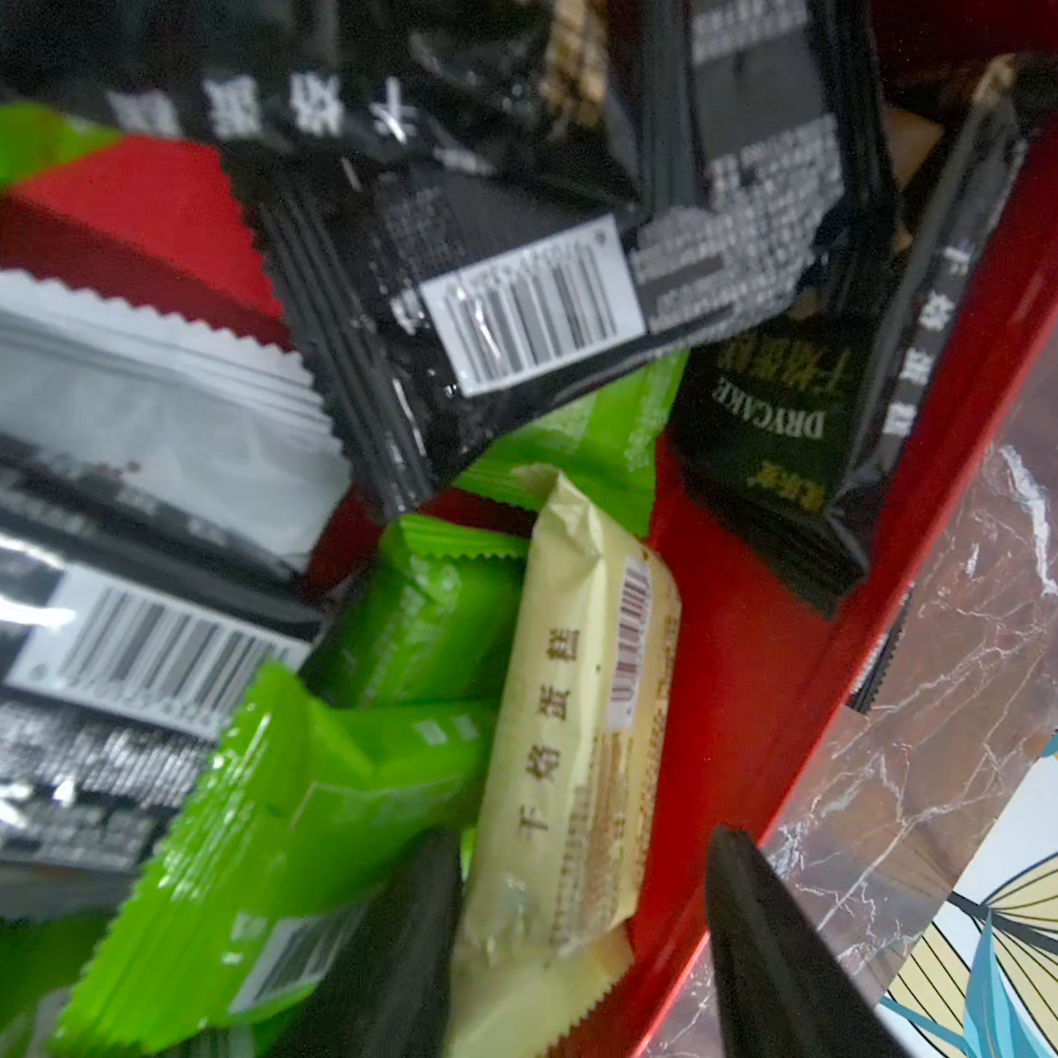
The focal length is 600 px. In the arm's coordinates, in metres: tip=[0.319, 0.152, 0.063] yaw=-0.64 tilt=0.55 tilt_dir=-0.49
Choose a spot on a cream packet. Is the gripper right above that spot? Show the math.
Cream packet: pixel (577, 733)
Spot straight below the gripper: (585, 859)
Error right in the image: about 0.000 m
Error up in the image: about 0.022 m
Image right, in the arm's axes = (cos(yaw), sin(yaw)) = (cos(-0.64), sin(-0.64)) = (0.802, -0.597)
Image up, in the arm's axes = (-sin(yaw), cos(yaw)) = (0.597, 0.802)
Move = error right * image right + error up * image up = 0.000 * (0.802, -0.597) + 0.022 * (0.597, 0.802) = (0.013, 0.018) m
New position = tip + move = (0.319, 0.152) + (0.013, 0.018) = (0.332, 0.170) m
Length of the move = sqrt(0.013^2 + 0.018^2) = 0.022 m
Lined up (within 0.02 m)? 0.022 >= 0.02, so no
